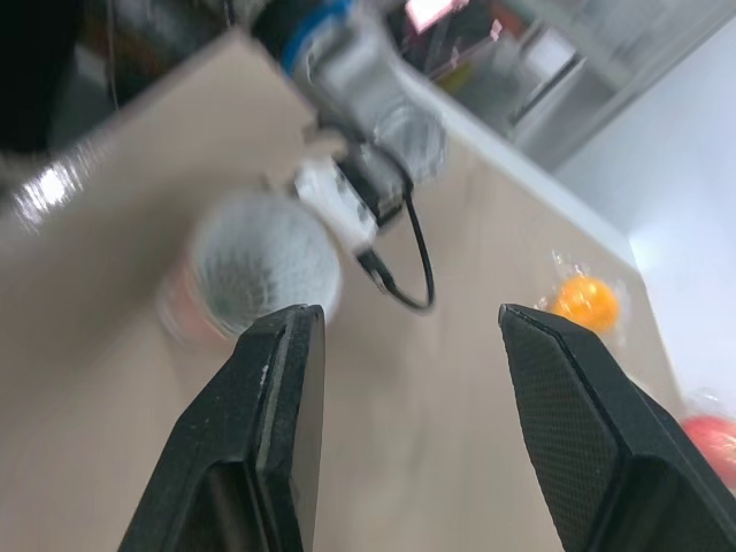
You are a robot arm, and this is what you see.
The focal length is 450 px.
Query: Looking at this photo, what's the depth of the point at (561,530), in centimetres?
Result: 7.5cm
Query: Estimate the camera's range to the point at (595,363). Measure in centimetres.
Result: 7.1cm
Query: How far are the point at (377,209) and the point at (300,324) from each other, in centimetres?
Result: 20.6cm
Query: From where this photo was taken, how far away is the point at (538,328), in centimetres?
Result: 8.3cm
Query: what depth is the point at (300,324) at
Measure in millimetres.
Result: 81mm
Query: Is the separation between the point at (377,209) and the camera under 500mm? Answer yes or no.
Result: Yes
